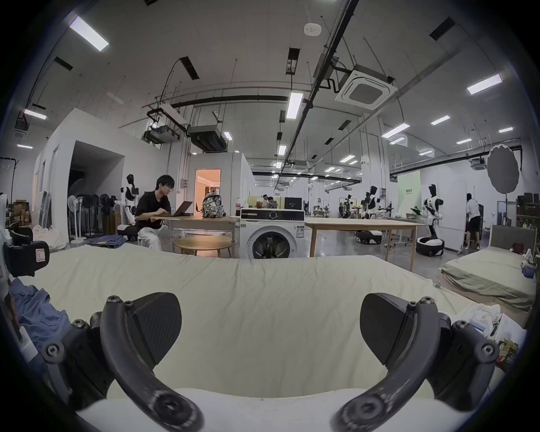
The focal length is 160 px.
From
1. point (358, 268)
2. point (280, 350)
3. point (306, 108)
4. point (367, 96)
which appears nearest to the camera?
point (280, 350)

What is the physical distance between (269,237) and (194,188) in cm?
591.0

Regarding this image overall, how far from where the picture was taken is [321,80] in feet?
8.14

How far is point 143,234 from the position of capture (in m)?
1.47

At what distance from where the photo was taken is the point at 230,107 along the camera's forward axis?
579.7 centimetres

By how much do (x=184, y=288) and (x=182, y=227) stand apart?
1.33m

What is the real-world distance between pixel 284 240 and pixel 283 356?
123.3cm

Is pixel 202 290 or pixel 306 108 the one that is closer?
pixel 202 290

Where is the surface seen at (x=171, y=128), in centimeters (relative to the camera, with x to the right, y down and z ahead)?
(-370.3, -330.2, 467.6)

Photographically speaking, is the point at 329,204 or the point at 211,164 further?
the point at 329,204

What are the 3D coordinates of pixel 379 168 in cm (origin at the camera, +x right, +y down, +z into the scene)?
(461.9, -200.1, 554.1)

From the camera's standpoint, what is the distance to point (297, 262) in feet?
2.76

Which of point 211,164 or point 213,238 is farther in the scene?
point 211,164

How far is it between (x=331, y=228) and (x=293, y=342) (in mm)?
1302

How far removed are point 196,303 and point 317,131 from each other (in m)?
9.32

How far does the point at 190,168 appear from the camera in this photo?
20.266 ft

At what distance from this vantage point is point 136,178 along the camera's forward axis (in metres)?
3.99

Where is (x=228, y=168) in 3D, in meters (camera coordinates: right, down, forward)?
(-1.699, -1.967, 6.270)

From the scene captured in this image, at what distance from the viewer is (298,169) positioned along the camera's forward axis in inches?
342.52

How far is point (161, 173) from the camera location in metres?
5.22

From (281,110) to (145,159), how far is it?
19.385 feet

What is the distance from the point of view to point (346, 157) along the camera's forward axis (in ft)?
22.70

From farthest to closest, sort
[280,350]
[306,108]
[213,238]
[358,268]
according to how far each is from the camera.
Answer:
[306,108] → [213,238] → [358,268] → [280,350]
